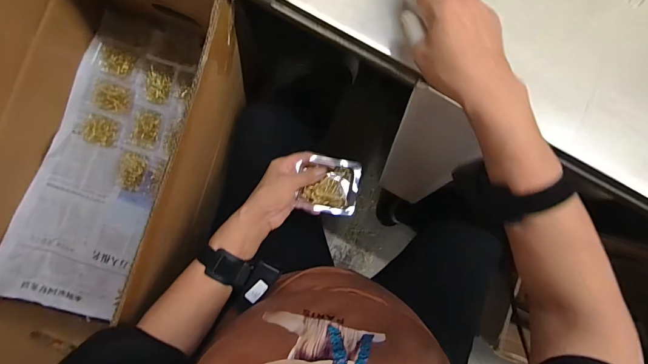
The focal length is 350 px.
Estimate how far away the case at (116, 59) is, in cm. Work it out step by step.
Edge pixels: (99, 54), (134, 68)
Physical size ~ 6.8 cm
Apparent size = sqrt((134 - 99)**2 + (68 - 54)**2) = 38 px
Distance from the camera = focal length * physical size / apparent size = 350 * 6.8 / 38 = 62.6 cm
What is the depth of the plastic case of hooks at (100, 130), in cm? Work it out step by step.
Edge pixels: (81, 126), (118, 137)
Physical size ~ 7.0 cm
Apparent size = sqrt((118 - 81)**2 + (137 - 126)**2) = 39 px
Distance from the camera = focal length * physical size / apparent size = 350 * 7.0 / 39 = 62.8 cm
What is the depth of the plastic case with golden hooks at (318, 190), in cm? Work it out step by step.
Edge pixels: (295, 171), (361, 171)
Physical size ~ 9.3 cm
Apparent size = 361 - 295 = 66 px
Distance from the camera = focal length * physical size / apparent size = 350 * 9.3 / 66 = 49.3 cm
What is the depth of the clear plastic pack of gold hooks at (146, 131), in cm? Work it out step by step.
Edge pixels: (151, 110), (142, 146)
Physical size ~ 6.9 cm
Apparent size = sqrt((151 - 142)**2 + (146 - 110)**2) = 37 px
Distance from the camera = focal length * physical size / apparent size = 350 * 6.9 / 37 = 65.3 cm
